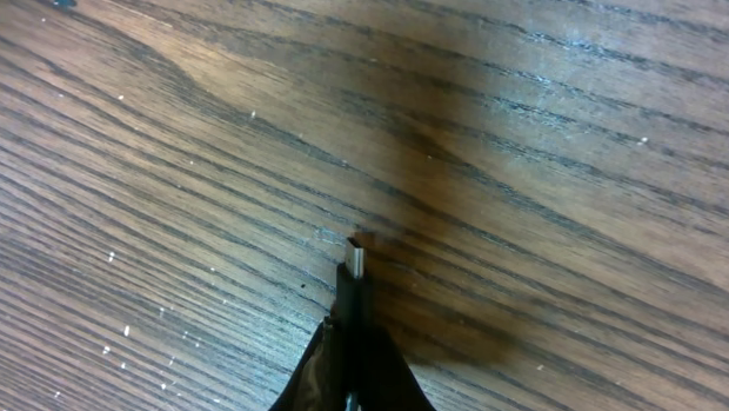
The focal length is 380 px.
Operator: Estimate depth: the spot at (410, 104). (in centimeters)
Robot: 8.4 cm
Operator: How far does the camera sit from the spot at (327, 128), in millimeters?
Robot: 88 mm
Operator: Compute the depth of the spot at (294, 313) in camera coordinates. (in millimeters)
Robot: 101 mm
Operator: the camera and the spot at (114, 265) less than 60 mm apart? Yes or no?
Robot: no
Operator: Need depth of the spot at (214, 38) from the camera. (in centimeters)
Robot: 8.7 cm
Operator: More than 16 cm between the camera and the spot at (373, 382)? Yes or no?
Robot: no
